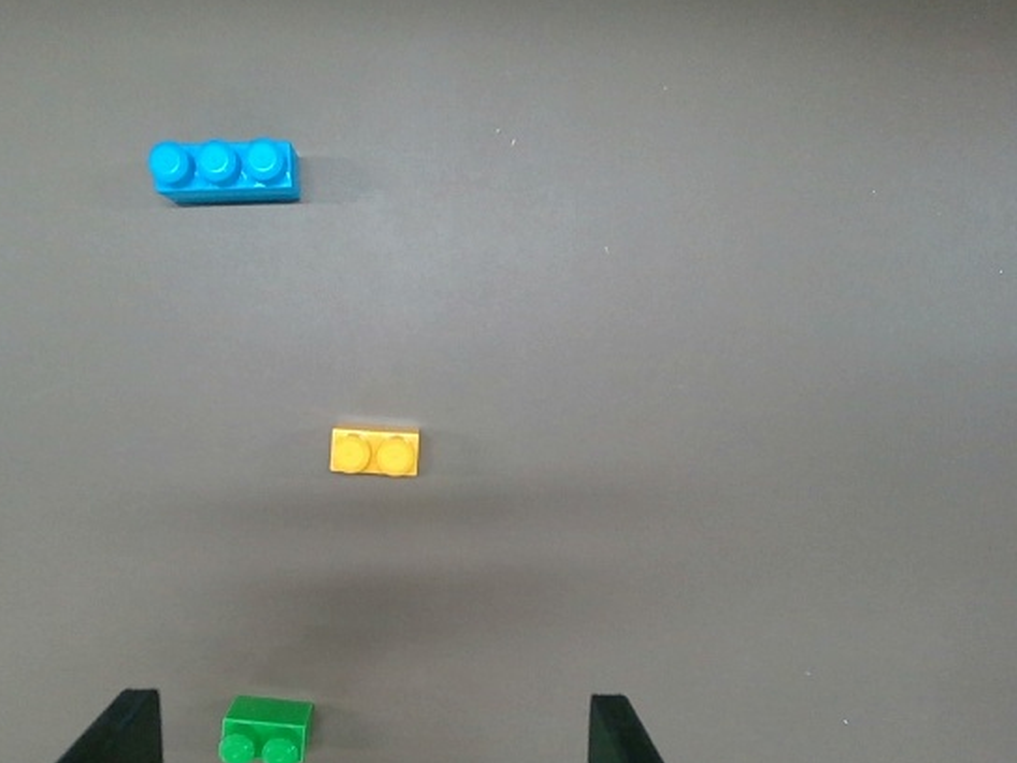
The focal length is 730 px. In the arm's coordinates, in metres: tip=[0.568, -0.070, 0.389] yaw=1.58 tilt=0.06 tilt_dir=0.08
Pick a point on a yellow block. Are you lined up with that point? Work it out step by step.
Yellow block: at (374, 451)
Where the gripper would land: (408, 447)
Gap right in the picture ≈ -0.024 m
Gap up in the picture ≈ -0.003 m
Picture right, in the arm's axes = (cos(yaw), sin(yaw)) = (cos(1.58), sin(1.58)) = (-0.009, 1.000)
Picture up, in the arm's axes = (-sin(yaw), cos(yaw)) = (-1.000, -0.009)
Move = gap right * picture right + gap up * picture up = -0.024 * (-0.009, 1.000) + (-0.003) * (-1.000, -0.009) = (0.003, -0.024) m
Goal = tip + move = (0.568, -0.070) + (0.003, -0.024) = (0.571, -0.094) m
Length of the move = sqrt(0.003^2 + (-0.024)^2) = 0.024 m
Lined up (within 0.02 m)? 0.024 >= 0.02, so no
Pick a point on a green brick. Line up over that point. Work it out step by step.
Green brick: at (268, 732)
Where the gripper would land: (408, 447)
Gap right in the picture ≈ -0.111 m
Gap up in the picture ≈ -0.217 m
Picture right, in the arm's axes = (cos(yaw), sin(yaw)) = (cos(1.58), sin(1.58)) = (-0.009, 1.000)
Picture up, in the arm's axes = (-sin(yaw), cos(yaw)) = (-1.000, -0.009)
Move = gap right * picture right + gap up * picture up = -0.111 * (-0.009, 1.000) + (-0.217) * (-1.000, -0.009) = (0.218, -0.109) m
Goal = tip + move = (0.568, -0.070) + (0.218, -0.109) = (0.786, -0.179) m
Length of the move = sqrt(0.218^2 + (-0.109)^2) = 0.244 m
Lined up already (within 0.02 m)? 0.244 >= 0.02, so no
